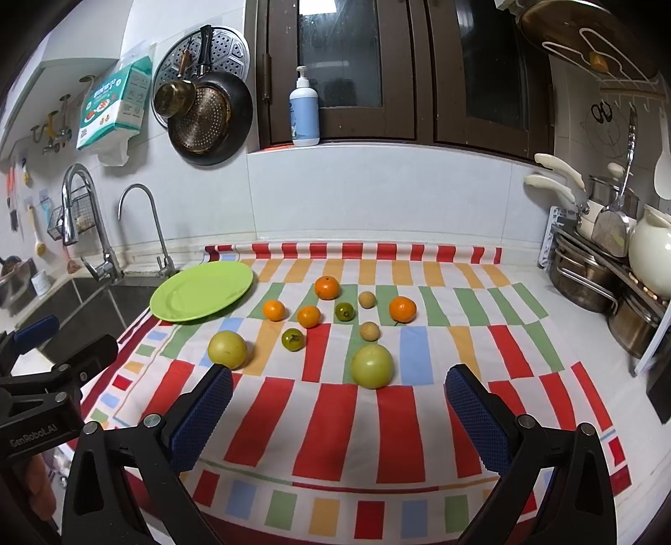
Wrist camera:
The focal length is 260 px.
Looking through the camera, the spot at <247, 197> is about 54.0cm away.
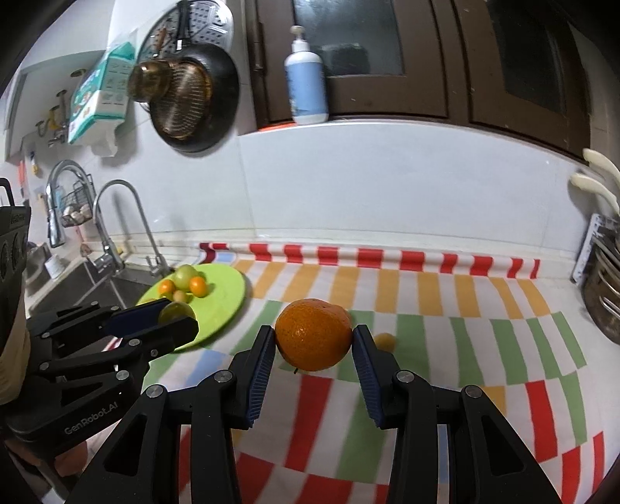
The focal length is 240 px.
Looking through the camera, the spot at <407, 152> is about 31.6cm away.
